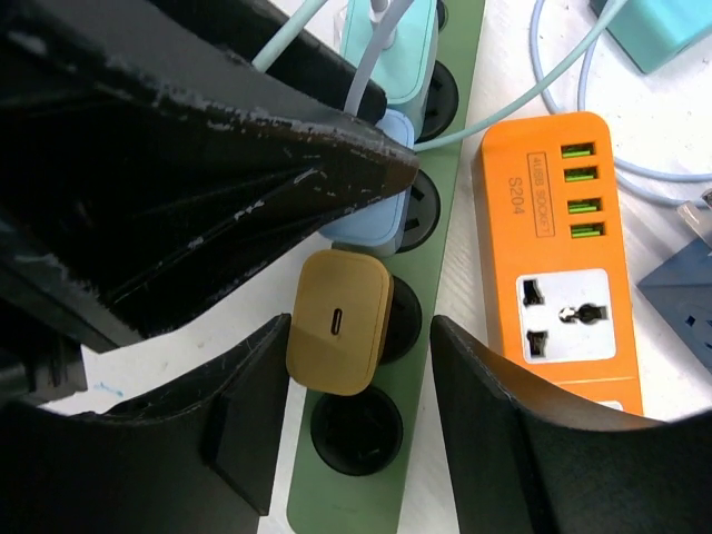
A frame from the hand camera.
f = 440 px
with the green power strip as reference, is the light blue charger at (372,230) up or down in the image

up

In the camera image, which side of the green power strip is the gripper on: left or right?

right

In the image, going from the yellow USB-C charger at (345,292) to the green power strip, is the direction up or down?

down

